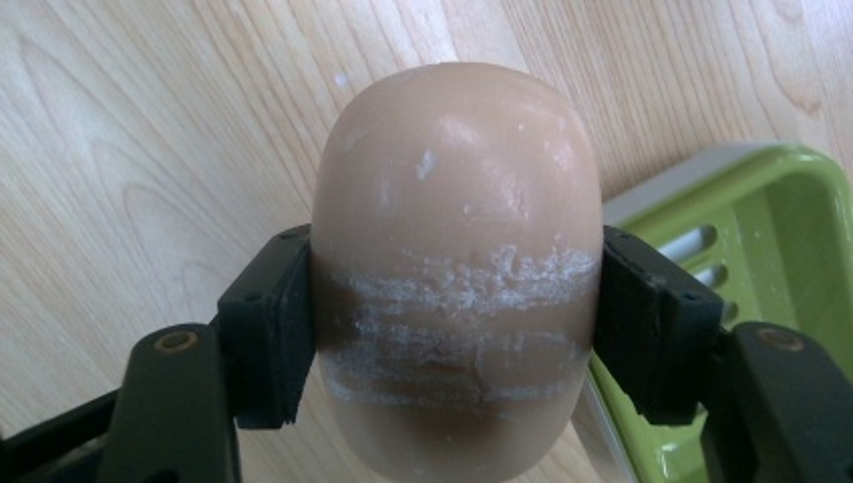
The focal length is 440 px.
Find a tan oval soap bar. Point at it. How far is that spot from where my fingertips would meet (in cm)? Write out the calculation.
Where the fingertips would meet: pixel (460, 266), depth: about 11.2 cm
Tan oval soap bar: pixel (457, 220), depth: about 6.8 cm
Forward = object depth - fingertip depth = 6.8 - 11.2 = -4.4 cm
Right of the fingertips: about -0.4 cm
Down from the fingertips: about -1.0 cm
Distance = sqrt(forward^2 + right^2 + down^2) = sqrt((-4.4)^2 + (-0.4)^2 + (-1.0)^2) = 4.5 cm
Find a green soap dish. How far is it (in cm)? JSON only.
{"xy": [741, 214], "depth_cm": 16.1}
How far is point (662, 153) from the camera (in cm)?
15.7
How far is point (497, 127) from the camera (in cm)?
6.8
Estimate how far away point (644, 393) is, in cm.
7.4
